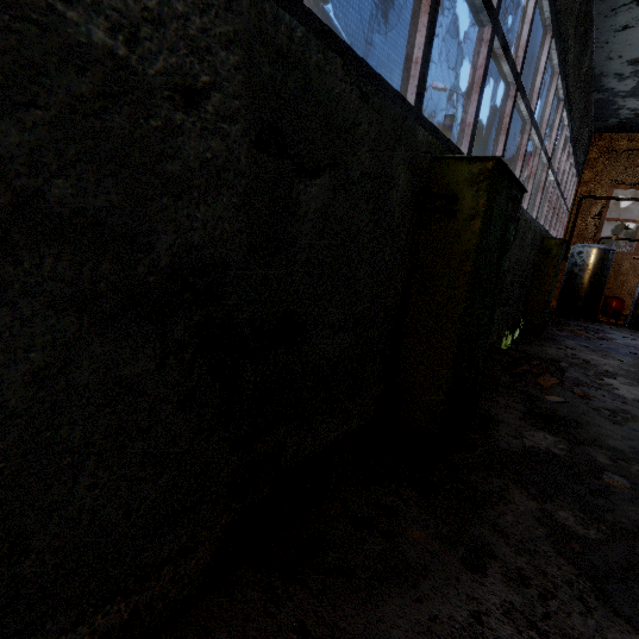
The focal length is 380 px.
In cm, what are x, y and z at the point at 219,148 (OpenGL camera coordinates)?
(-35, 61, -139)

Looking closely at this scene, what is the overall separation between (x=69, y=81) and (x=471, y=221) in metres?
2.44

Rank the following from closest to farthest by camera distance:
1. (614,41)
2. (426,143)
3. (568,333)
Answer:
(426,143) < (614,41) < (568,333)

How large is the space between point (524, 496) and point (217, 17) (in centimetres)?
352

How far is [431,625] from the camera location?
1.84 metres

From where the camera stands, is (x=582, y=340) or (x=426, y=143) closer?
(x=426, y=143)

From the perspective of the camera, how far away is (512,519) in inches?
105

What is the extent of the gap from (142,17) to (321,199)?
0.98m

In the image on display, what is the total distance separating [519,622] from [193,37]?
2.92 meters

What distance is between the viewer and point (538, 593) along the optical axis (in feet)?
6.81

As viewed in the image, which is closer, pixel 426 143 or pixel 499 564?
pixel 499 564

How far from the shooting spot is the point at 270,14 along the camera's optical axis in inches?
56.2

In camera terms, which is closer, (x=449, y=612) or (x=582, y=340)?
(x=449, y=612)

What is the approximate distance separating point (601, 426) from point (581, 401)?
31.3 inches

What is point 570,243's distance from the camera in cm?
1434

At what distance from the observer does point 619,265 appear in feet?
45.9

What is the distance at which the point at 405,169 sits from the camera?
2.54 m

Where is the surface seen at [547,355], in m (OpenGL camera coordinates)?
(4.81, -0.75, -7.69)

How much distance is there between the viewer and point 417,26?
2451mm

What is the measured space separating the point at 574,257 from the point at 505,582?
1498 cm

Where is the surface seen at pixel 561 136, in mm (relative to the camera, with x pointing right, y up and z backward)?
(5575, 4207, -8504)

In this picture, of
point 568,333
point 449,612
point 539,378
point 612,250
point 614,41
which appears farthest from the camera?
point 612,250

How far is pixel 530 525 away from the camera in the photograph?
261 cm
